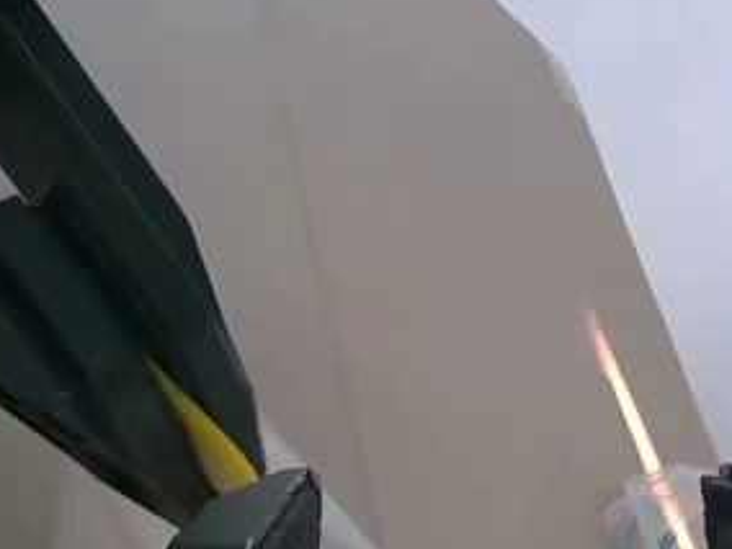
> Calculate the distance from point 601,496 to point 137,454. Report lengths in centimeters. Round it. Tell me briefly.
From point 601,496 to point 137,454 it is 41 cm.
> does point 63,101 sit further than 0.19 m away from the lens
no
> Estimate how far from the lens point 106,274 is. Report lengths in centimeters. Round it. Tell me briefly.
The distance between the lens and point 106,274 is 13 cm.
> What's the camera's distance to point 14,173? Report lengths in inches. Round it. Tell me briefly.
Point 14,173 appears at a camera distance of 5 in.
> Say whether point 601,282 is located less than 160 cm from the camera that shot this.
yes
